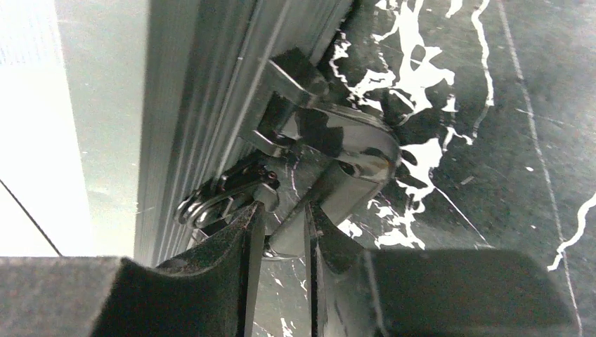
the chrome latch at 347,150 offset left or right (cm) ... right by 3
the chrome latch at 347,150 camera distance (cm) ... 12
